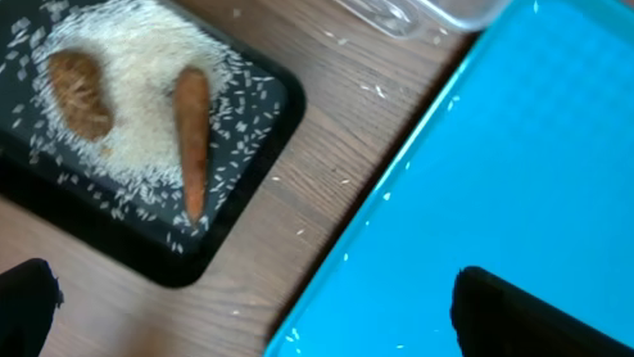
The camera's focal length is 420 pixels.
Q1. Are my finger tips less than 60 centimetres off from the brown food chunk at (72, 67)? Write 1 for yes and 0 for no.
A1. 1

